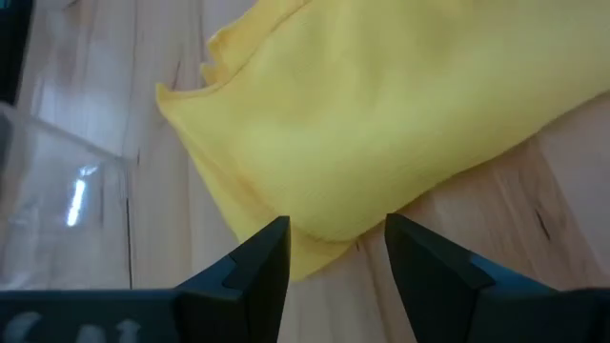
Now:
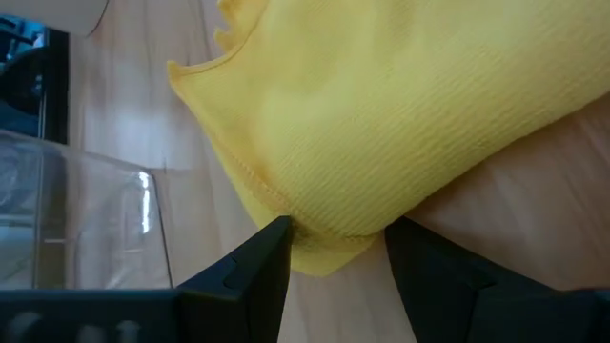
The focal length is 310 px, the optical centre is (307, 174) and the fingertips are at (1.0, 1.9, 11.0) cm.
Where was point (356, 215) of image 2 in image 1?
[336, 224]
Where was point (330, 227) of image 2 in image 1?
[311, 232]
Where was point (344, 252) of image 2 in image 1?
[323, 255]
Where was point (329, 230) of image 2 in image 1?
[310, 235]
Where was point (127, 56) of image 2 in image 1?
[108, 42]
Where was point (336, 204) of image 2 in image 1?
[319, 214]
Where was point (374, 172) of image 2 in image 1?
[354, 191]
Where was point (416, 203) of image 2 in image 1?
[384, 216]
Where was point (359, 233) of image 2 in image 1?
[338, 239]
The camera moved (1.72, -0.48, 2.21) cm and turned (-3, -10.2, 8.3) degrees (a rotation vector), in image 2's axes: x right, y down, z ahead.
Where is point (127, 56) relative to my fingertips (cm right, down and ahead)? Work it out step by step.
Match in image 1: (108, 42)
Lens distortion: small
Corrected for the turn = (108, 42) rotated by (3, 10.2, -8.3) degrees = (159, 60)
Shift in x = 159 − 127 = 32 px
Pixels from centre = 159 − 307 = -148 px
Depth = (focal length × move right − pixels from centre × move ahead) / shift = (310 × 1.72 − (-148) × 2.21) / 32 = (533.2 − (-327.08)) / 32 = 860.28 / 32 = 26.9 cm
Right of the camera ≈ -15.9 cm
Down from the camera ≈ -10.4 cm
From the fingertips = (right, down, depth) − fingertips = (-15.9, -10.4, 26.9) − (1.0, 1.9, 11.0) = (-16.9, -12.3, 15.9) cm
Between the fingers? no
